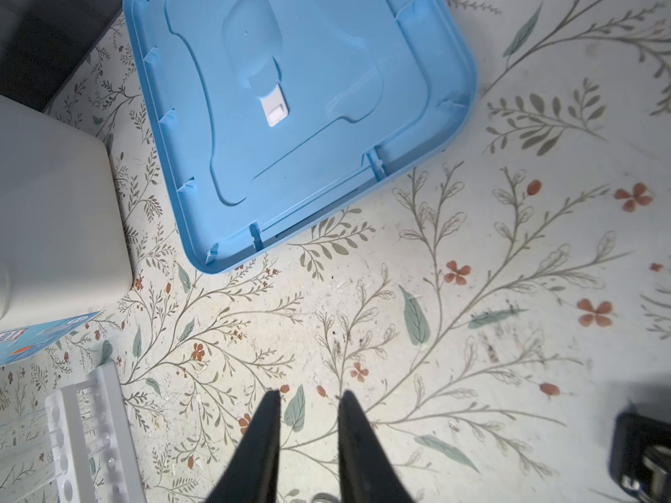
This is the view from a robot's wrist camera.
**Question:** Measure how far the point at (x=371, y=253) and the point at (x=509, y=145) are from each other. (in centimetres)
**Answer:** 9.7

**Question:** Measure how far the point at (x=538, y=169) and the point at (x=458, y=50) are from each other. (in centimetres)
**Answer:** 7.7

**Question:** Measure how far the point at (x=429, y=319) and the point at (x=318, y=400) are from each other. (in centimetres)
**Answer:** 9.6

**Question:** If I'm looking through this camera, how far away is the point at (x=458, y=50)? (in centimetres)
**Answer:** 16.6

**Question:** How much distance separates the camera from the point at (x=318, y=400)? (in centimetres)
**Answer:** 20.5

